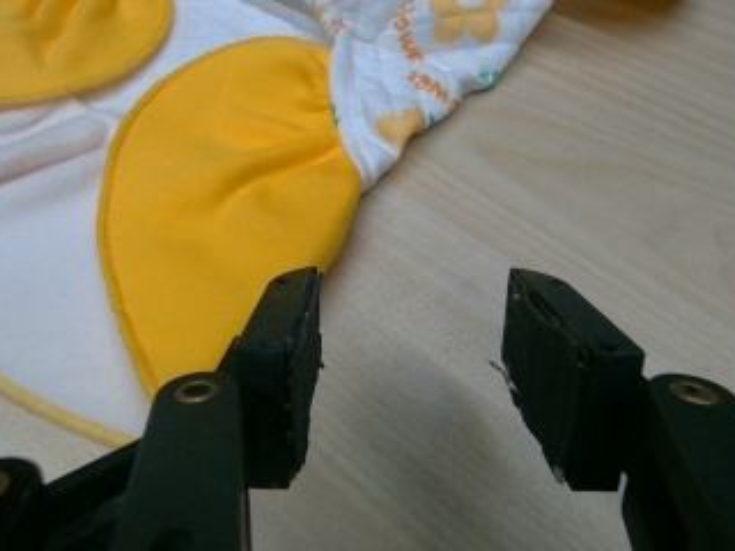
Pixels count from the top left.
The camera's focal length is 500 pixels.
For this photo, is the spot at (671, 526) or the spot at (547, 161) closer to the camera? spot at (671, 526)
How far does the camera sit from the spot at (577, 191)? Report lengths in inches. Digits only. 6.2
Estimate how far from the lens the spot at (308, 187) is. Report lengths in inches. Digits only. 6.0
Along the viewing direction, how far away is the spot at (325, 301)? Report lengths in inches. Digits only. 5.5
